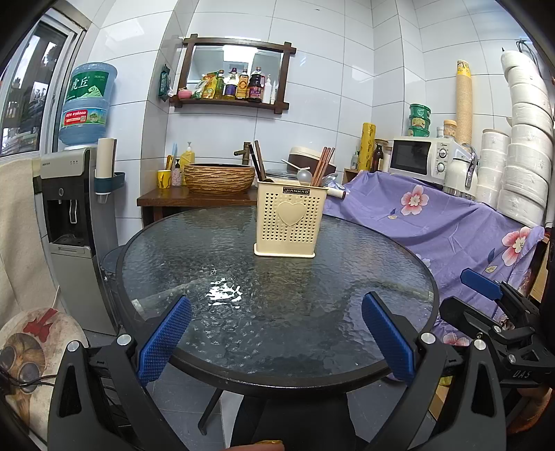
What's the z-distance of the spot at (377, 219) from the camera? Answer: 36 in
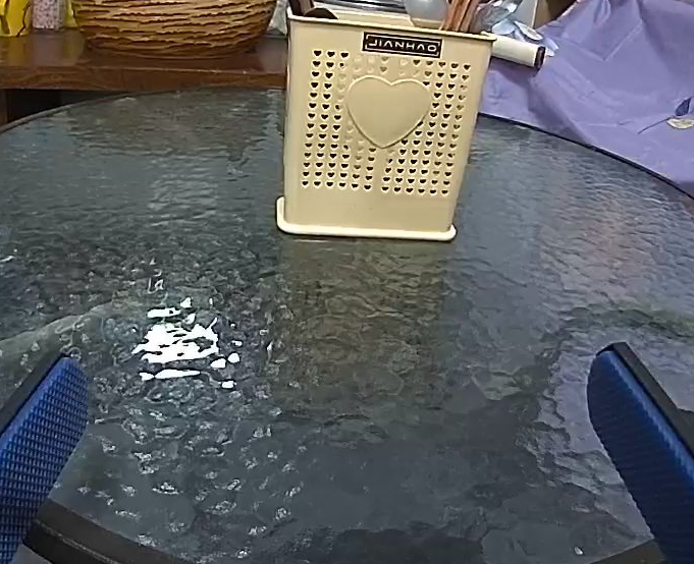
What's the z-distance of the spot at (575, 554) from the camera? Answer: 9 in
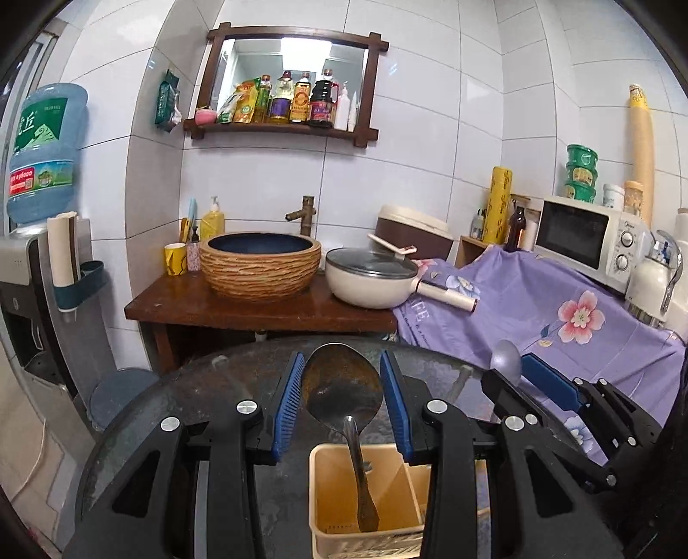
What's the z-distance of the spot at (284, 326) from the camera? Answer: 26 in
